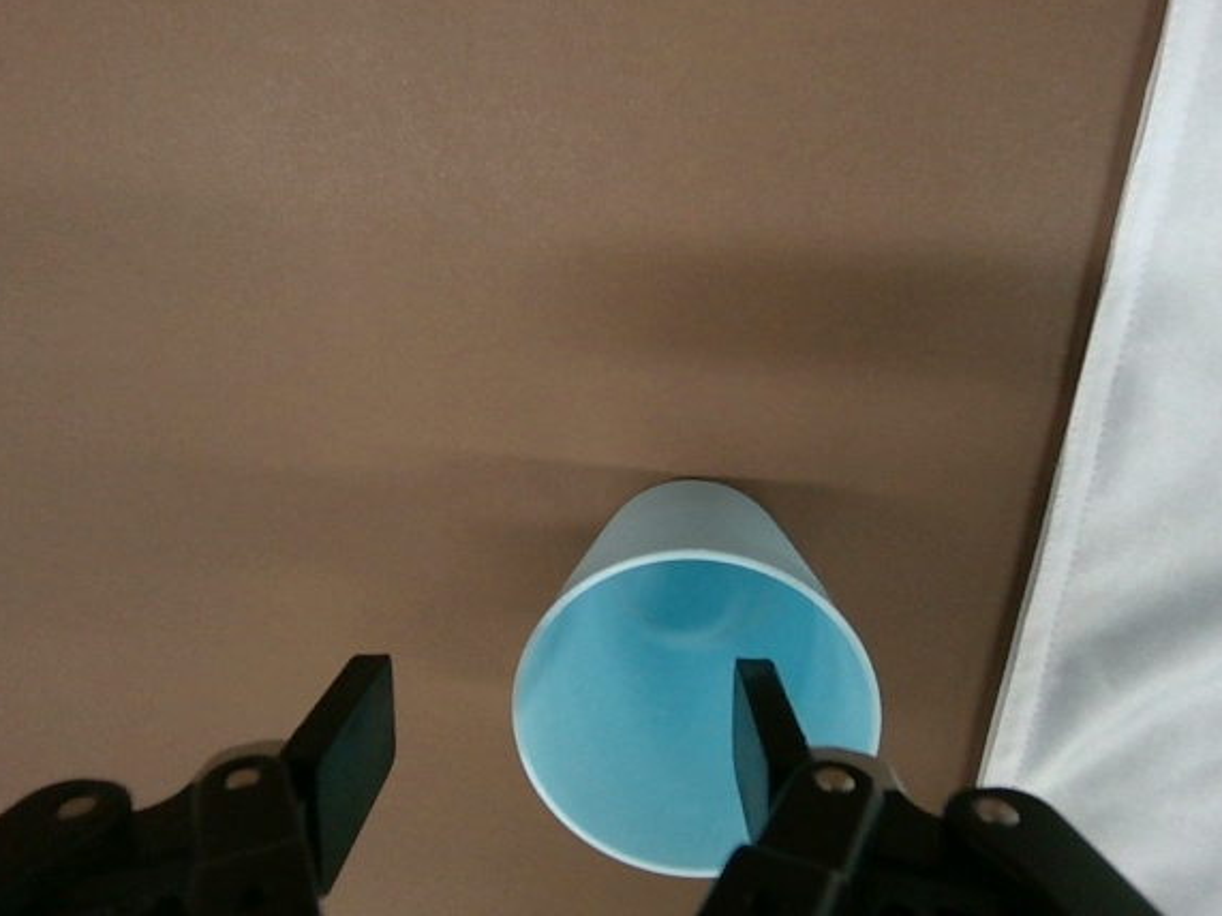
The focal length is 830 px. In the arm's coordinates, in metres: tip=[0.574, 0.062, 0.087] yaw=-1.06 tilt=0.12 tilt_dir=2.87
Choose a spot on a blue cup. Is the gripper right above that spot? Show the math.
Blue cup: at (694, 583)
Where the gripper would land: (605, 560)
Offset right in the picture ≈ 0.027 m
Offset up in the picture ≈ -0.007 m
Picture right, in the arm's axes = (cos(yaw), sin(yaw)) = (cos(-1.06), sin(-1.06)) = (0.489, -0.872)
Picture up, in the arm's axes = (-sin(yaw), cos(yaw)) = (0.872, 0.489)
Move = offset right × picture right + offset up × picture up = 0.027 × (0.489, -0.872) + (-0.007) × (0.872, 0.489) = (0.007, -0.027) m
Target = tip + move = (0.574, 0.062) + (0.007, -0.027) = (0.581, 0.035) m
Distance to move = √(0.007² + (-0.027)²) = 0.028 m
Lined up (within 0.02 m)? 0.028 ≥ 0.02, so no
